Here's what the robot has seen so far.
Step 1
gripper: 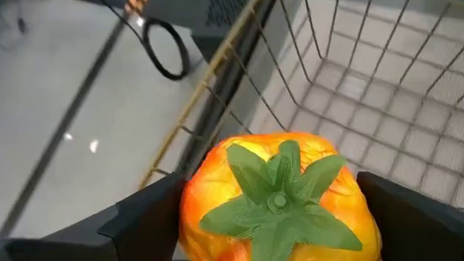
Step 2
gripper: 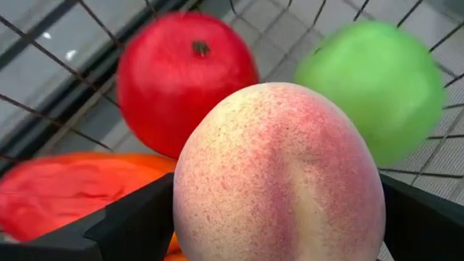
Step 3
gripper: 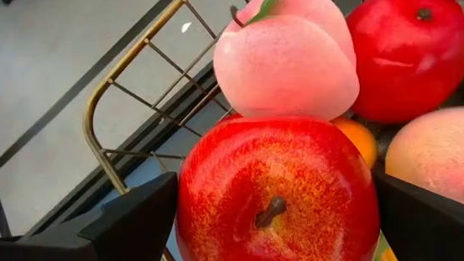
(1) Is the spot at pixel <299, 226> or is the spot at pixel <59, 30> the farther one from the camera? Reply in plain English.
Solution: The spot at pixel <59, 30>, I'd say.
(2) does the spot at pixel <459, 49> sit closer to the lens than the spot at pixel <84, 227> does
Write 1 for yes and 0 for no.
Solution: 0
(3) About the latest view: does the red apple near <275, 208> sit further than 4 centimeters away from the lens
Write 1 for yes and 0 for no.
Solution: 1
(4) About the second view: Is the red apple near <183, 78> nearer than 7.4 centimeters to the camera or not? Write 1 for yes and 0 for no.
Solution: 0
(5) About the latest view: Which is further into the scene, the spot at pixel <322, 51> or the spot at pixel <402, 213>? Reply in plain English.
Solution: That's the spot at pixel <322, 51>.
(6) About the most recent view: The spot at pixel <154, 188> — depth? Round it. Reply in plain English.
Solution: I'd say 9 centimeters.
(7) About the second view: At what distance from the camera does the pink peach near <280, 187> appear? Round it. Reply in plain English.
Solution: Around 7 centimeters.
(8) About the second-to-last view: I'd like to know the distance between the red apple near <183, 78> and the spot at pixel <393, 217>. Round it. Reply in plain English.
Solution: 10 centimeters or so.
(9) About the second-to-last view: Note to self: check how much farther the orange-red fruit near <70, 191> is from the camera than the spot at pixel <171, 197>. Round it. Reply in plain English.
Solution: It's 5 centimeters deeper.
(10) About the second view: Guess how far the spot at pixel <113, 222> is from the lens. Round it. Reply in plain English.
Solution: It's roughly 7 centimeters from the lens.
